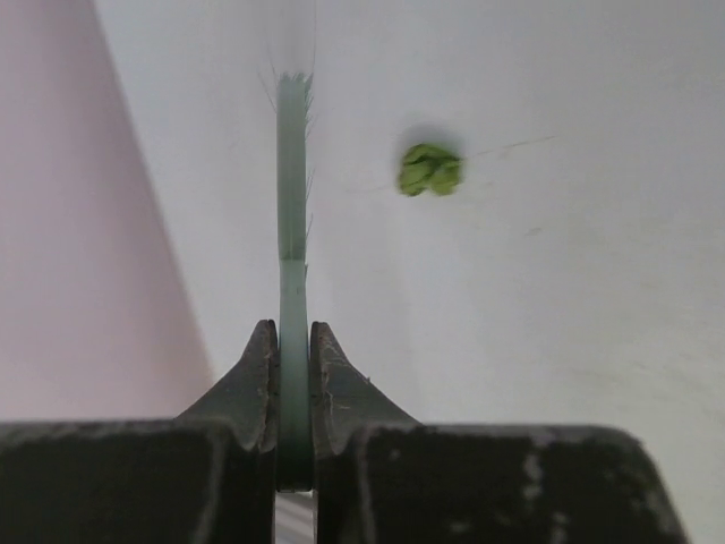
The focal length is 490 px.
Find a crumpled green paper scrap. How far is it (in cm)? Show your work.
Position in the image: (427, 170)
Opposite edges: (399, 169), (461, 169)
Apparent size = 461 - 399 = 62 px
Real size ≈ 3.9 cm
Distance = focal length × real size / apparent size = 490 × 3.9 / 62 = 30.8 cm
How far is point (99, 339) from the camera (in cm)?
55.0
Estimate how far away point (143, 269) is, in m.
0.593
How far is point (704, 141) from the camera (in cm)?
21.9
